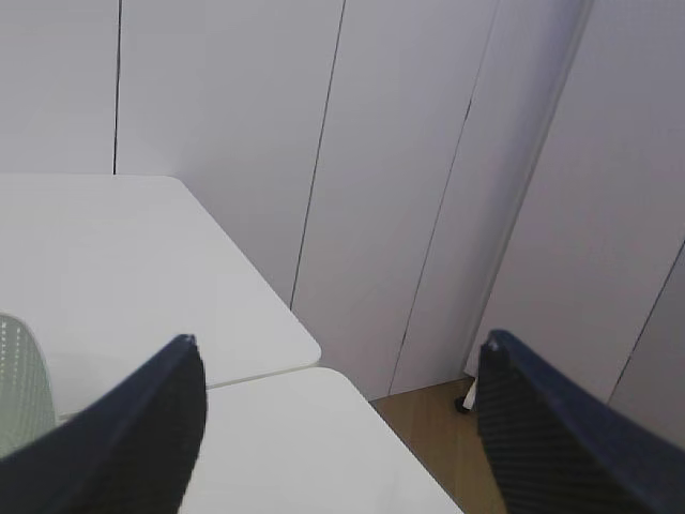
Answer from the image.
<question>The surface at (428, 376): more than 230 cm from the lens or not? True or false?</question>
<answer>False.</answer>
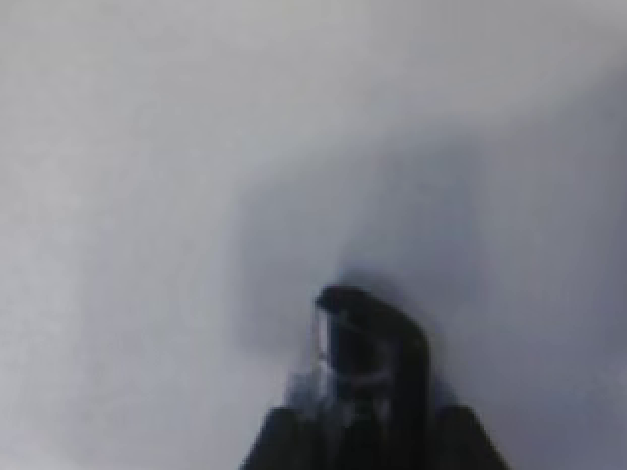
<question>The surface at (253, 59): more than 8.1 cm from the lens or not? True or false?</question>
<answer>True.</answer>
